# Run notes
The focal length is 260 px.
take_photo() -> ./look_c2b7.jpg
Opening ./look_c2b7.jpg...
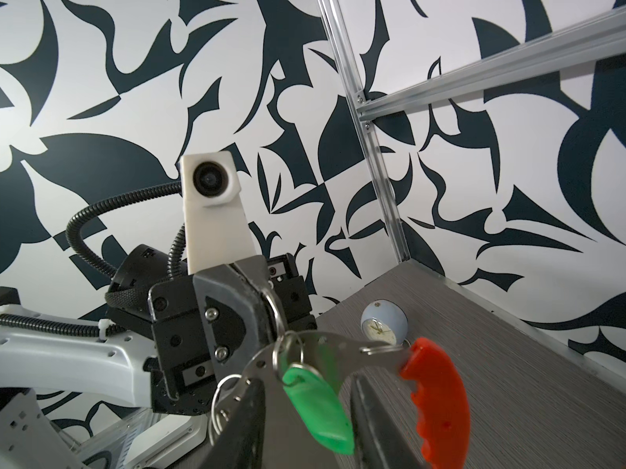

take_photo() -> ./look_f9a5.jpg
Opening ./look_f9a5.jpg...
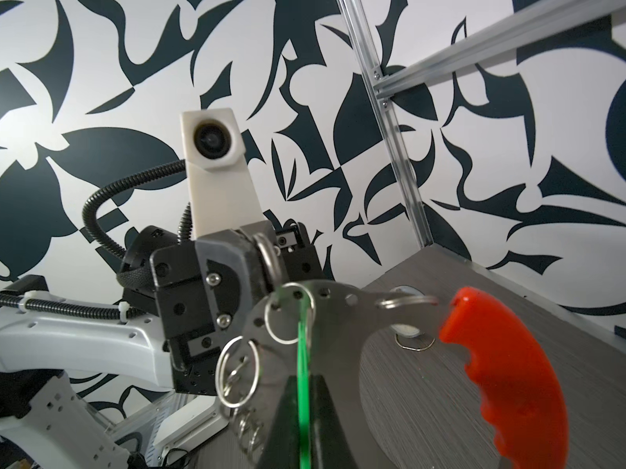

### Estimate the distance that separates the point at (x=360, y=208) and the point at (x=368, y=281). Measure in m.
0.22 meters.

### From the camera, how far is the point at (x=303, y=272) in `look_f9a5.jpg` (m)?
0.18 meters.

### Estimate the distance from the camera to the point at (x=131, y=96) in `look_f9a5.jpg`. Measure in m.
0.53 meters.

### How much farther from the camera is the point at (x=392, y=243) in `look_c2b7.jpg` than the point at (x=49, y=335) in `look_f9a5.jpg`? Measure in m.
0.57 meters.

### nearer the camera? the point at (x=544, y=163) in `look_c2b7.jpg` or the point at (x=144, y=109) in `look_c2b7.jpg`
The point at (x=544, y=163) in `look_c2b7.jpg`.

